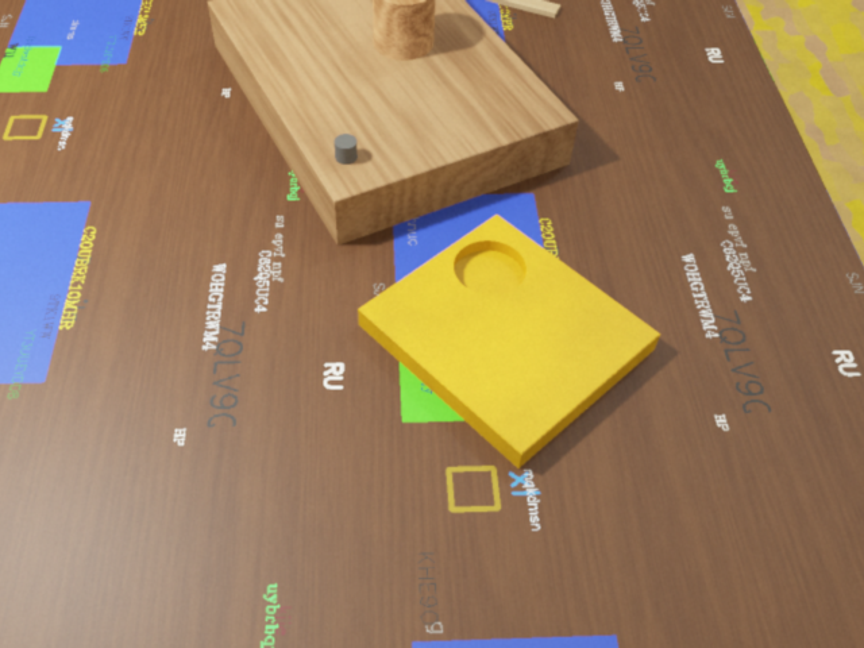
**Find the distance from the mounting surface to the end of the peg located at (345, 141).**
0.4in.

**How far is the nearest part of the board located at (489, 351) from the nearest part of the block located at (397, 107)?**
1.0in.

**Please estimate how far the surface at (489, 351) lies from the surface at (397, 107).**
6.1in.

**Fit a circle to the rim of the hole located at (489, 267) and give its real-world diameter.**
1.4in.

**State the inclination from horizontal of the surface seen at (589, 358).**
0°.

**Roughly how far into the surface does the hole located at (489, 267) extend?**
0.3in.

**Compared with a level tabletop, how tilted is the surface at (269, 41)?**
0°.

